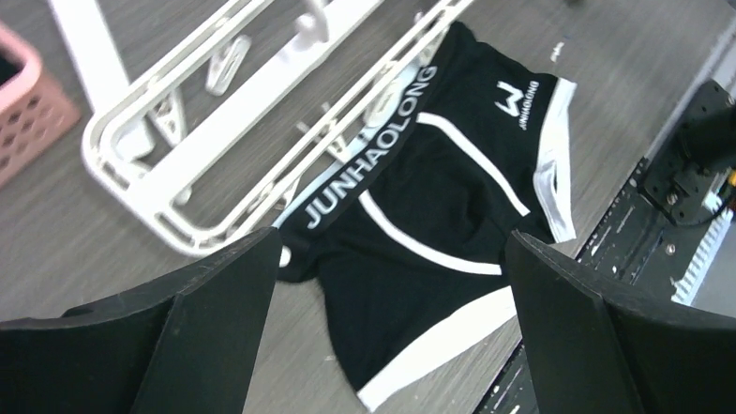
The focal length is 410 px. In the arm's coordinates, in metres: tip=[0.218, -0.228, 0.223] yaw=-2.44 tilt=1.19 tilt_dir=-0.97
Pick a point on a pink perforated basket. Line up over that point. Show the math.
Pink perforated basket: pixel (39, 114)
Going straight down, the gripper lands at: (336, 283)
Offset right in the image ≈ -0.216 m
Offset up in the image ≈ 0.109 m
Image right, in the arm's axes = (cos(yaw), sin(yaw)) = (cos(-2.44), sin(-2.44)) = (-0.764, -0.645)
Image up, in the arm's axes = (-sin(yaw), cos(yaw)) = (0.645, -0.764)
Move = offset right × image right + offset up × image up = -0.216 × (-0.764, -0.645) + 0.109 × (0.645, -0.764) = (0.235, 0.056) m
Goal = tip + move = (0.218, -0.228) + (0.235, 0.056) = (0.453, -0.172) m
Length of the move = √(0.235² + 0.056²) = 0.242 m
Lined up before moving (within 0.02 m)? 0.242 ≥ 0.02, so no
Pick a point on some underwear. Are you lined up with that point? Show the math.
Underwear: pixel (396, 226)
Going straight down, the gripper lands at: (336, 283)
Offset right in the image ≈ 0.048 m
Offset up in the image ≈ 0.049 m
Image right, in the arm's axes = (cos(yaw), sin(yaw)) = (cos(-2.44), sin(-2.44)) = (-0.764, -0.645)
Image up, in the arm's axes = (-sin(yaw), cos(yaw)) = (0.645, -0.764)
Move = offset right × image right + offset up × image up = 0.048 × (-0.764, -0.645) + 0.049 × (0.645, -0.764) = (-0.005, -0.068) m
Goal = tip + move = (0.218, -0.228) + (-0.005, -0.068) = (0.213, -0.296) m
Length of the move = √((-0.005)² + (-0.068)²) = 0.068 m
Lined up (within 0.02 m)? 0.068 ≥ 0.02, so no
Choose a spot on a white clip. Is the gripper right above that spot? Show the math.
White clip: pixel (227, 59)
Going straight down, the gripper lands at: (336, 283)
Offset right in the image ≈ -0.105 m
Offset up in the image ≈ 0.188 m
Image right, in the arm's axes = (cos(yaw), sin(yaw)) = (cos(-2.44), sin(-2.44)) = (-0.764, -0.645)
Image up, in the arm's axes = (-sin(yaw), cos(yaw)) = (0.645, -0.764)
Move = offset right × image right + offset up × image up = -0.105 × (-0.764, -0.645) + 0.188 × (0.645, -0.764) = (0.201, -0.076) m
Goal = tip + move = (0.218, -0.228) + (0.201, -0.076) = (0.419, -0.304) m
Length of the move = √(0.201² + (-0.076)²) = 0.215 m
Lined up (within 0.02 m)? 0.215 ≥ 0.02, so no
